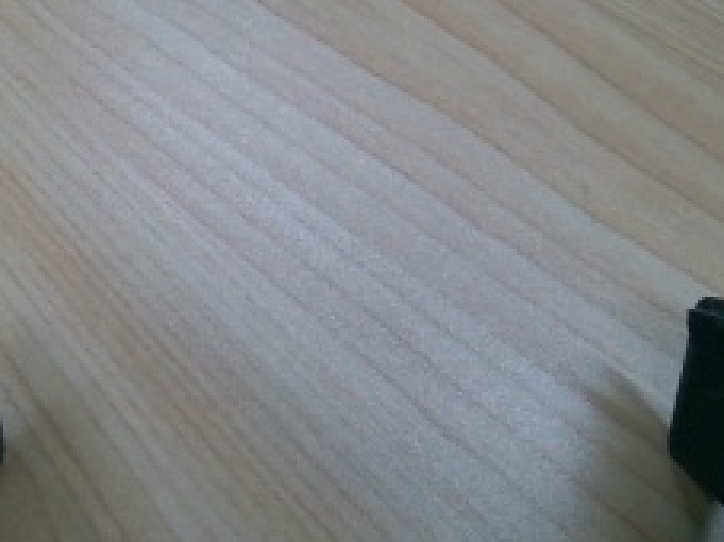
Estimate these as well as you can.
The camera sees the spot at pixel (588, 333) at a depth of 11 centimetres.
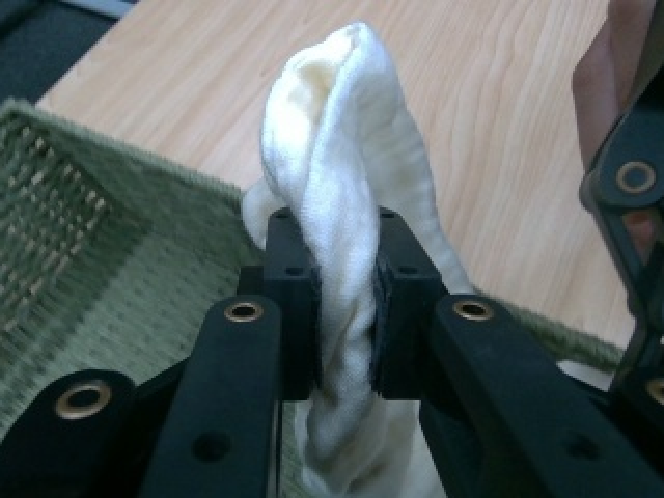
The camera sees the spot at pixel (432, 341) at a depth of 8 centimetres.
